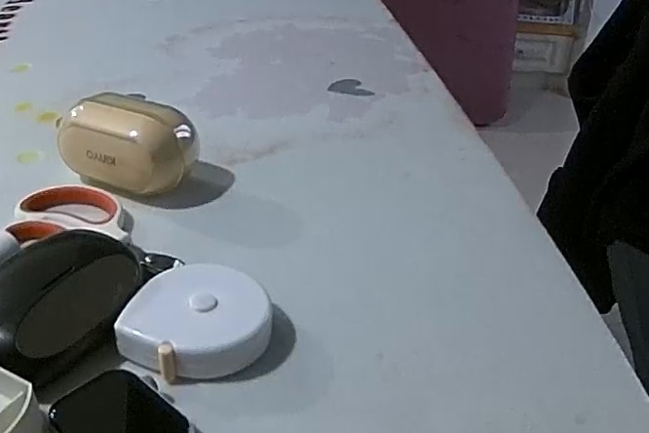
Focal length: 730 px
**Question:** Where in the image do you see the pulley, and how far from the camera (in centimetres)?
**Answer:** I don't see any pulley in this image.

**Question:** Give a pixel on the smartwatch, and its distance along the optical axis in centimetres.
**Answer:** [121, 431], 22.0 centimeters

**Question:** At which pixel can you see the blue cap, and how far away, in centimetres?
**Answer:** I'd need a view that shows the blue cap, and this one doesn't.

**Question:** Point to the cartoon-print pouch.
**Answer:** I can't find the cartoon-print pouch in this picture.

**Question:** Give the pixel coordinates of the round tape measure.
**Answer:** [199, 329]

